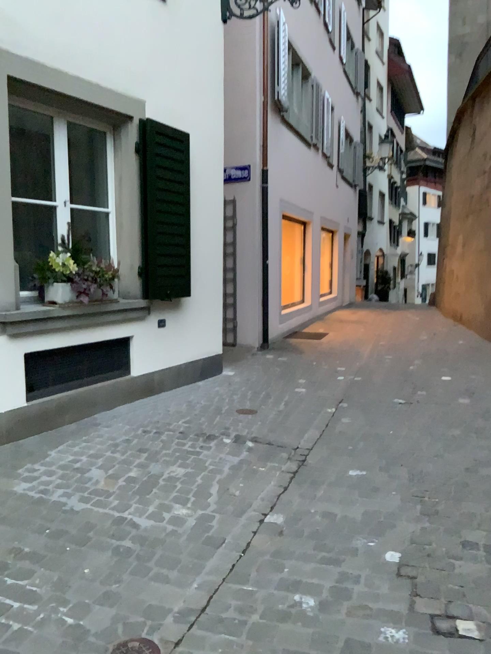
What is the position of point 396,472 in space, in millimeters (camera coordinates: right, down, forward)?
(892, 898, 3191)

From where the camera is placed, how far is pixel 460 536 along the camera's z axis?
2.48 meters

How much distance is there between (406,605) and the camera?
2.01 metres

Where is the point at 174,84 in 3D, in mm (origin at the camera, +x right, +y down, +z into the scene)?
(-635, -2123, 4895)

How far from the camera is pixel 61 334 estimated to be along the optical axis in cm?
397

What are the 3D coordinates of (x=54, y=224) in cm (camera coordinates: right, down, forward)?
(-141, -70, 400)

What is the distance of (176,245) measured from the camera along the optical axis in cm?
499

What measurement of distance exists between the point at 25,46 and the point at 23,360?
2.08 meters

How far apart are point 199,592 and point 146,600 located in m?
0.21

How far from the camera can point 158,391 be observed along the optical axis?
15.8 ft

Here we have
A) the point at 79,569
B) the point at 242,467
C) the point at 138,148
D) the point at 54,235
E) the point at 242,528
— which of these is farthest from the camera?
the point at 138,148

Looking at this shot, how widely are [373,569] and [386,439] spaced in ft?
5.16

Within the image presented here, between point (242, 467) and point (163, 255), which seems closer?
point (242, 467)

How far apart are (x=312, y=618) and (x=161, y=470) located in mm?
1454

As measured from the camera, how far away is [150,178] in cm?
466

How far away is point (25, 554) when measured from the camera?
7.59ft

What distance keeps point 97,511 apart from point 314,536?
1073 millimetres

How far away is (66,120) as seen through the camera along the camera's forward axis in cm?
414

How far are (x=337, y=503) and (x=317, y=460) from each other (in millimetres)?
595

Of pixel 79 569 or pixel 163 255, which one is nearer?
pixel 79 569

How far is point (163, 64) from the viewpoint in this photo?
476 cm

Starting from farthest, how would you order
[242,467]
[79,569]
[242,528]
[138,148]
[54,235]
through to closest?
1. [138,148]
2. [54,235]
3. [242,467]
4. [242,528]
5. [79,569]
